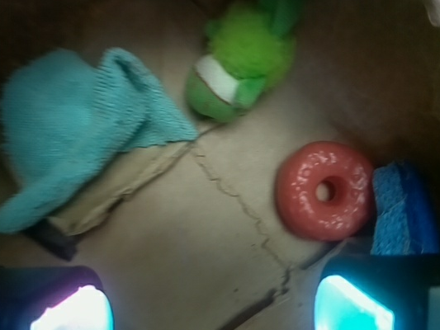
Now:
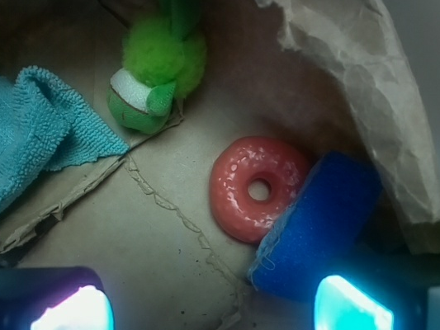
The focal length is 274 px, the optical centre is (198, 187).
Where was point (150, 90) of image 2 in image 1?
[238, 82]
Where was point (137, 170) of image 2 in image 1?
[203, 156]
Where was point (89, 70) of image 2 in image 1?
[158, 50]
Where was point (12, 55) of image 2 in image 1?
[77, 27]
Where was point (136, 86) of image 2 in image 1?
[224, 77]
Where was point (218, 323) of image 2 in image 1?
[268, 302]
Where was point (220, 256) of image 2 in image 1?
[275, 241]
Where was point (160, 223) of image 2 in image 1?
[222, 208]
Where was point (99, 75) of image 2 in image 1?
[168, 56]
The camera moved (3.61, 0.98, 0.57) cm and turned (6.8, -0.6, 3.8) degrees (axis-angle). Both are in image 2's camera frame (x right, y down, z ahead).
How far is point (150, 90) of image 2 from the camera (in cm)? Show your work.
In image 1: (238, 82)
Lens distortion: small
Corrected for the turn = (238, 82) rotated by (-6.8, 0.6, -3.8) degrees = (234, 115)
Shift in x = 234 − 150 = 84 px
Pixels from centre = 234 − 198 = 36 px
Depth = (focal length × move right − pixels from centre × move ahead) / shift = (274 × 3.61 − 36 × 0.57) / 84 = (989.14 − 20.52) / 84 = 968.62 / 84 = 11.5 cm
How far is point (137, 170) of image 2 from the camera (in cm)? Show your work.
In image 1: (203, 156)
Lens distortion: small
Corrected for the turn = (203, 156) rotated by (-6.8, 0.6, -3.8) degrees = (205, 188)
Shift in x = 205 − 137 = 68 px
Pixels from centre = 205 − 198 = 7 px
Depth = (focal length × move right − pixels from centre × move ahead) / shift = (274 × 3.61 − 7 × 0.57) / 68 = (989.14 − 3.99) / 68 = 985.15 / 68 = 14.5 cm
